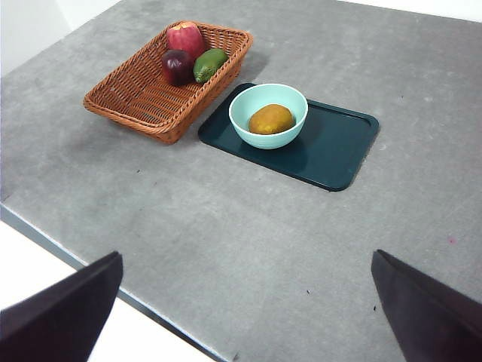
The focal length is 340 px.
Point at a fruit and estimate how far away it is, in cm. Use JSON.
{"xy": [271, 119], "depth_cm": 51.8}
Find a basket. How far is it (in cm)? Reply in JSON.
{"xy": [144, 98], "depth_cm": 64.9}
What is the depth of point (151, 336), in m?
0.39
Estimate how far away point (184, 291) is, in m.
0.42
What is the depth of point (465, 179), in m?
0.47
